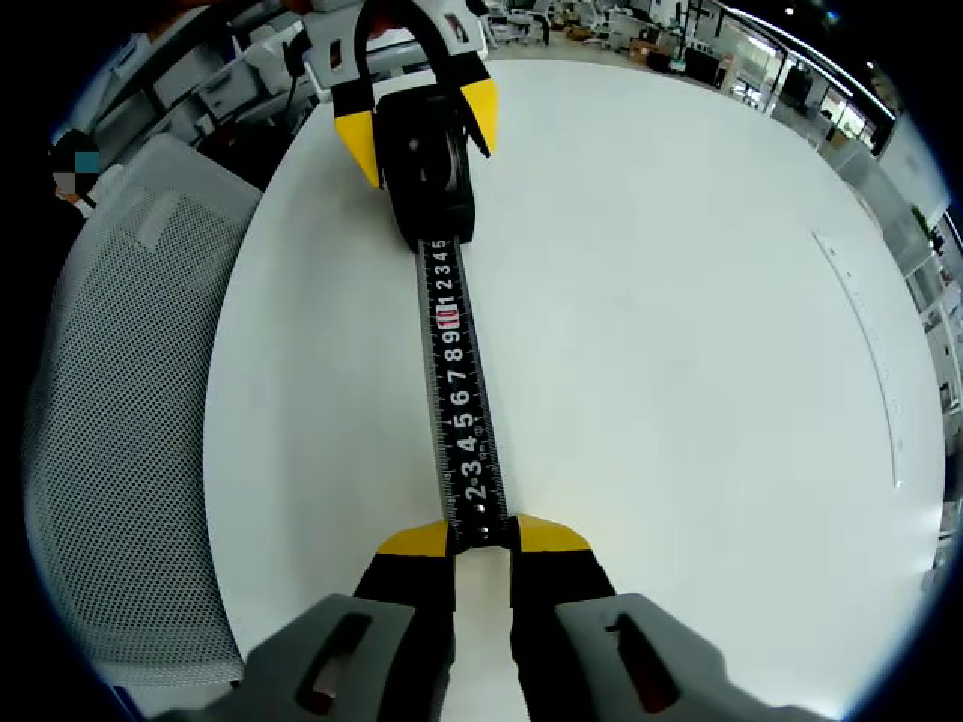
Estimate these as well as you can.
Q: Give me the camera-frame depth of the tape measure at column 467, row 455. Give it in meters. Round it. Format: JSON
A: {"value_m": 0.12}
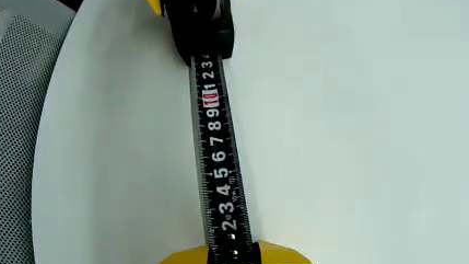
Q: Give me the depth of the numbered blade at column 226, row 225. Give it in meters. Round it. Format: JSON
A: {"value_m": 0.12}
